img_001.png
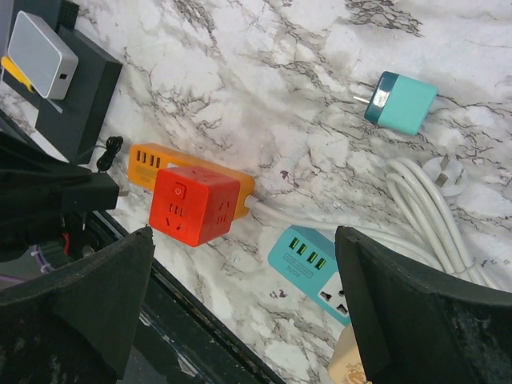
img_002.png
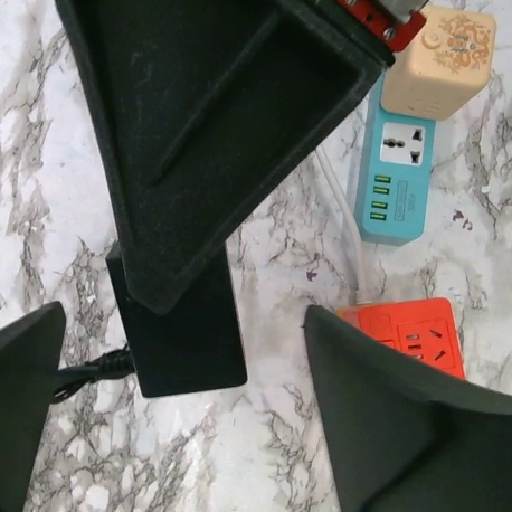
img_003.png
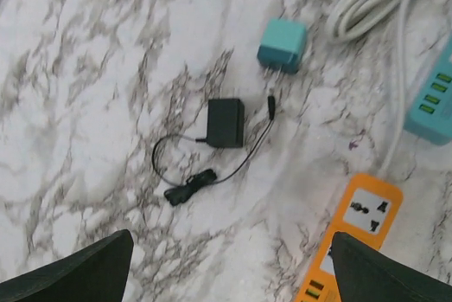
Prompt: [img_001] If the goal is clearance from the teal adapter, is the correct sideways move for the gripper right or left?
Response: left

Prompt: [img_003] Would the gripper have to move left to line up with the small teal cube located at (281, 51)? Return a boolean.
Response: false

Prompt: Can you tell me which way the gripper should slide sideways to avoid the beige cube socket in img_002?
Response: left

